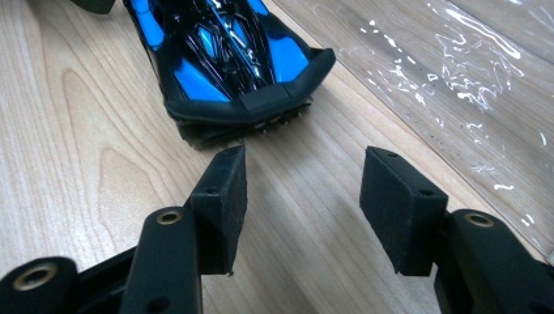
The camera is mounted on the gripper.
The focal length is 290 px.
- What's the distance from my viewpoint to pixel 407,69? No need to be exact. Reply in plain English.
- The range from the camera to pixel 407,69 is 16 centimetres.
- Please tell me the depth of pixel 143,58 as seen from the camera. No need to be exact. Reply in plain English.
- The distance between the lens and pixel 143,58 is 16 centimetres.
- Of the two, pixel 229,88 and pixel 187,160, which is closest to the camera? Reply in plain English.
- Out of pixel 229,88 and pixel 187,160, closest to the camera is pixel 229,88.
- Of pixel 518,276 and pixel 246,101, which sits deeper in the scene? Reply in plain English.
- From the camera's viewpoint, the farther of pixel 518,276 and pixel 246,101 is pixel 246,101.
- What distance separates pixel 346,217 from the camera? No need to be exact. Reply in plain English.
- As far as I can tell, pixel 346,217 is 11 centimetres from the camera.
